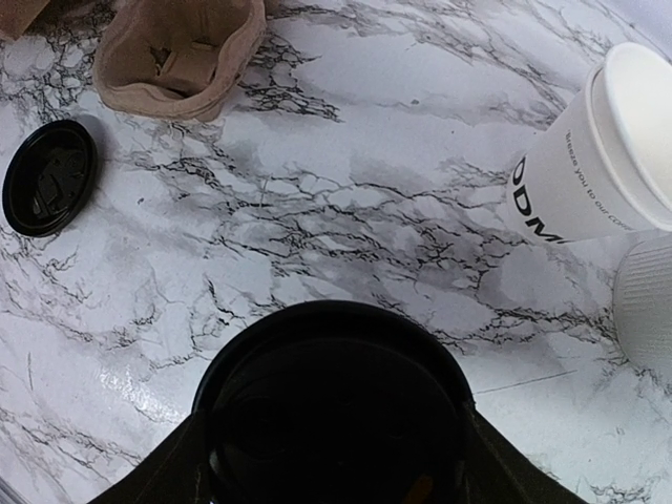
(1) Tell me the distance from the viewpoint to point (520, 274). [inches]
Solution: 8.5 in, roughly.
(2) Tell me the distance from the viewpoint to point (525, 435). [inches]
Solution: 7.8 in, roughly.
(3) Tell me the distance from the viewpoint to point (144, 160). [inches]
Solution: 8.9 in, roughly.
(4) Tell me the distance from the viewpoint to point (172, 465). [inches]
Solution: 2.6 in, roughly.
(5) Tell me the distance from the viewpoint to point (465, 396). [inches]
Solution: 3.7 in, roughly.
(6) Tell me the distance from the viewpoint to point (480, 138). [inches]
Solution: 9.1 in, roughly.
